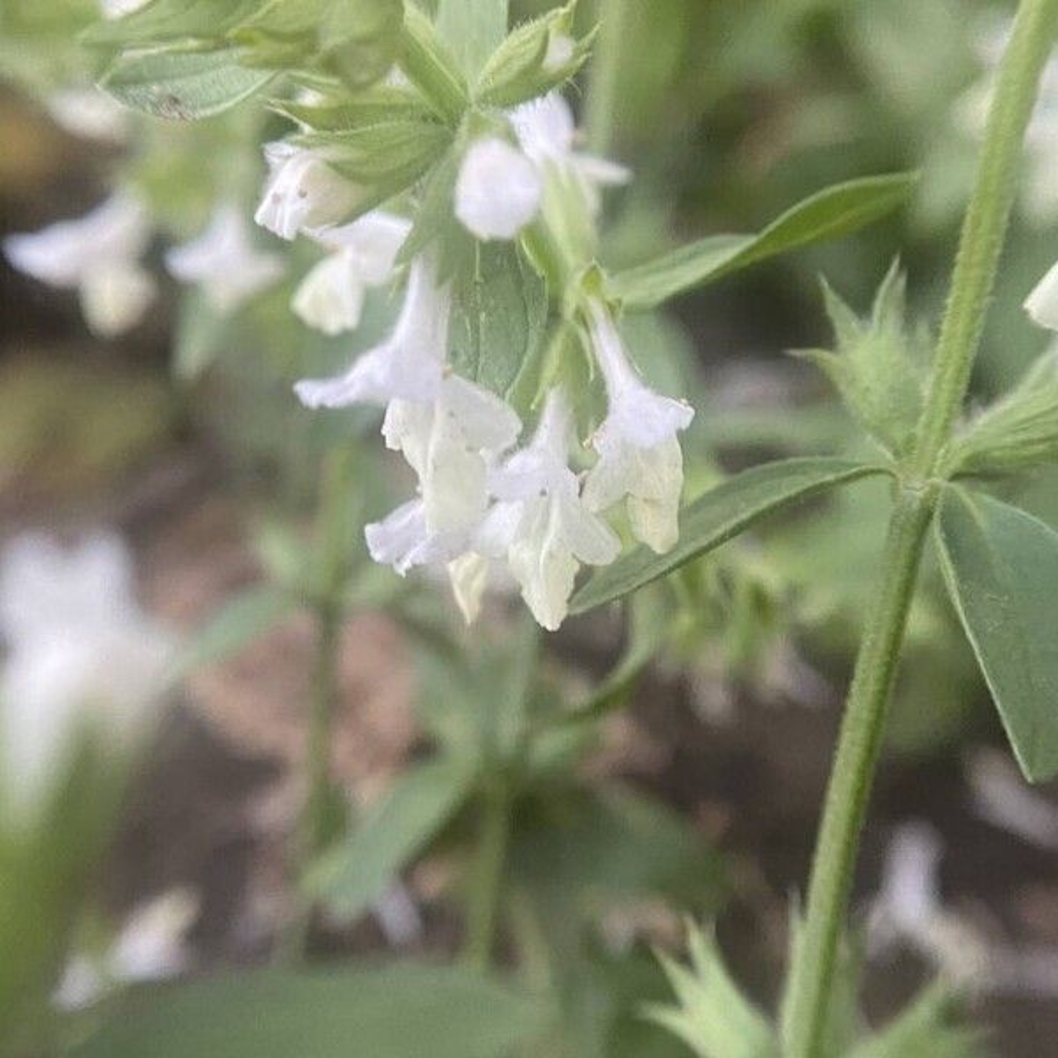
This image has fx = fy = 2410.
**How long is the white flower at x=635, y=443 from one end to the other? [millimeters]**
15 mm

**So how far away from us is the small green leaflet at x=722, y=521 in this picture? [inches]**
5.7 in

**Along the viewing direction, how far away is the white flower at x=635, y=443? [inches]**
5.4 in

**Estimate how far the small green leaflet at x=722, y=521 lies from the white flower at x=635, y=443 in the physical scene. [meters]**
0.011 m

